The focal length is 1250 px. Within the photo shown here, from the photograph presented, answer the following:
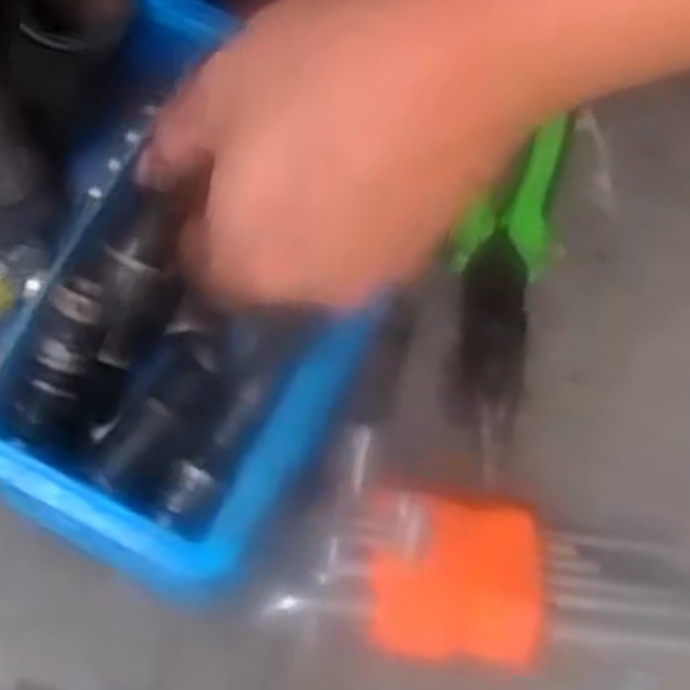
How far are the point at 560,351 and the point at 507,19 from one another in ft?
0.589

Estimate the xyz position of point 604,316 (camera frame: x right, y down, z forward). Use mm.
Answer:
(93, -11, 463)

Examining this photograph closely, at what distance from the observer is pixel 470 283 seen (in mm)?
458

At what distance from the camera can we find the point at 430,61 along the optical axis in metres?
0.307

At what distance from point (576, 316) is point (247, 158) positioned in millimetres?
174

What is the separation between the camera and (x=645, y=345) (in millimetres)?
465

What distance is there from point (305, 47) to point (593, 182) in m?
0.195

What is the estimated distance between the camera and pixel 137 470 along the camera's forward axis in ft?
1.321

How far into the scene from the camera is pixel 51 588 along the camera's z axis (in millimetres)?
412

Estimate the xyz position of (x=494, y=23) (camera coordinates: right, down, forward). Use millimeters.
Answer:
(36, -77, 300)

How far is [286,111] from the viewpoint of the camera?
0.323 m

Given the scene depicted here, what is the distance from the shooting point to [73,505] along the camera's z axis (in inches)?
14.18

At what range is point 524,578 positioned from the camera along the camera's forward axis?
0.407 metres

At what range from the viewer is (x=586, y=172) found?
0.484 meters

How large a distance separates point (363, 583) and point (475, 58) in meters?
0.177

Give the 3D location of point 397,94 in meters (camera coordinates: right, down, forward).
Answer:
(0.013, -0.063, 0.312)
